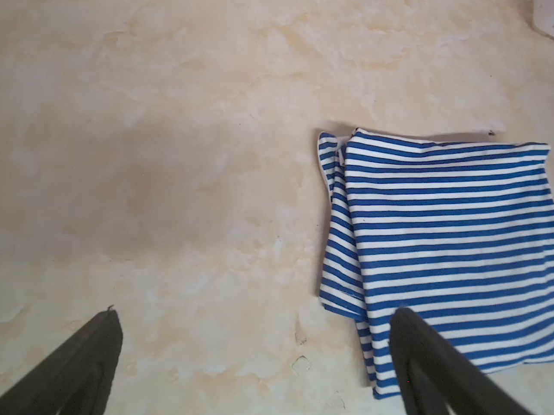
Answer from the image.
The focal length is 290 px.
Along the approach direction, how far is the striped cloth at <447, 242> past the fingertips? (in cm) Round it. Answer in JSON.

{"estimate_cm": 14}

